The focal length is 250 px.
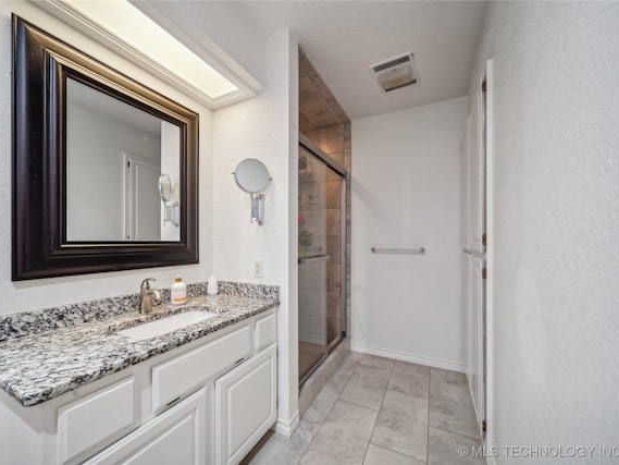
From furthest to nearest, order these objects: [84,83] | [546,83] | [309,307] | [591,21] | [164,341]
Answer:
[309,307], [84,83], [164,341], [546,83], [591,21]

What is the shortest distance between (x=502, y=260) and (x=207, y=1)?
1.86 metres

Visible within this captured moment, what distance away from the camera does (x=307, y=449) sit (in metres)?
1.42

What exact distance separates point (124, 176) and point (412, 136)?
2426mm

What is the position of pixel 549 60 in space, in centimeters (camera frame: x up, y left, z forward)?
(47, -65, 67)

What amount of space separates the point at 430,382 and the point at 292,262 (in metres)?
1.66

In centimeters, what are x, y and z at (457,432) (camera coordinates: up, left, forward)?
(-125, -92, 155)

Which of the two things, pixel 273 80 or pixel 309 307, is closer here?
pixel 273 80

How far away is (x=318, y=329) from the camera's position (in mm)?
2272

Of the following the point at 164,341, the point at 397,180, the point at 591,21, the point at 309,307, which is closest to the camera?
the point at 591,21

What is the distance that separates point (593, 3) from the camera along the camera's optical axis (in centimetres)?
49

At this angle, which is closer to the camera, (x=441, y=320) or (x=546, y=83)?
(x=546, y=83)

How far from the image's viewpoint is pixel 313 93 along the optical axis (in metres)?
2.19

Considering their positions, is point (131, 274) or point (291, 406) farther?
point (291, 406)

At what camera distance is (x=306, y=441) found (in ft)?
4.84

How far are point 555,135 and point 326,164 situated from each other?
5.98ft

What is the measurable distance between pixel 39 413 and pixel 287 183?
50.9 inches

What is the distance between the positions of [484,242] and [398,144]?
1517mm

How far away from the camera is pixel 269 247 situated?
62.3 inches

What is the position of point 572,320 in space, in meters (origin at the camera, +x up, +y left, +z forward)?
(-0.19, -0.58, 0.55)

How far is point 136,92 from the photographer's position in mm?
1324

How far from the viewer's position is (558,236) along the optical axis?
63 centimetres

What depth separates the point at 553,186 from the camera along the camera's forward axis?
2.17 ft
